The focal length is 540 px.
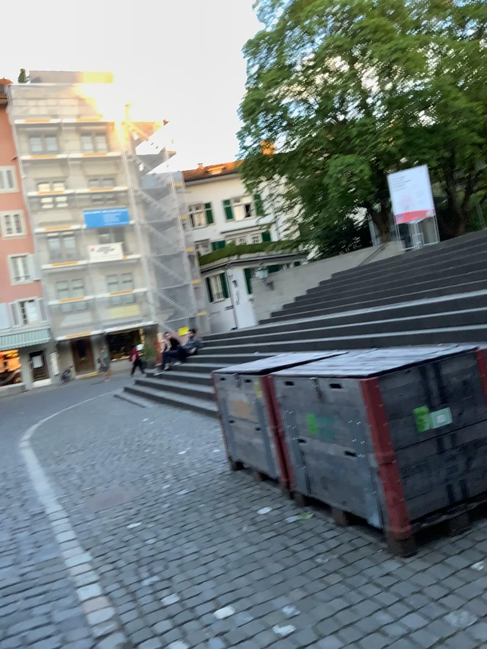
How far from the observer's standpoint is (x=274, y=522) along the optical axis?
140 inches

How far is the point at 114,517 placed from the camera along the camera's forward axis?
428 cm

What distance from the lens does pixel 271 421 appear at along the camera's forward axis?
13.3 feet

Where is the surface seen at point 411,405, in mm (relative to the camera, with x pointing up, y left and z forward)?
(-468, -895, 2859)

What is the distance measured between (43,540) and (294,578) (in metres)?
2.19

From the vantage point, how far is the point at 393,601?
237 cm

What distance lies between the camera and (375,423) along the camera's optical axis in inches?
111

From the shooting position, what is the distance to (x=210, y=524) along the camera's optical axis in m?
3.72

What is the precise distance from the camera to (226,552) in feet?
10.5

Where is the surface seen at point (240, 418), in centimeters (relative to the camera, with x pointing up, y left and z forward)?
(-87, 1, 464)

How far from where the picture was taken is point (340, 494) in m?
3.33

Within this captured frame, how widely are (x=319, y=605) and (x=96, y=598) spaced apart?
4.21 feet

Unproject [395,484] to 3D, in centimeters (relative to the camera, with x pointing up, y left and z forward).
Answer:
(-86, -79, 278)

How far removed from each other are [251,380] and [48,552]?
192 centimetres

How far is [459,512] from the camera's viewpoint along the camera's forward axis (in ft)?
9.69
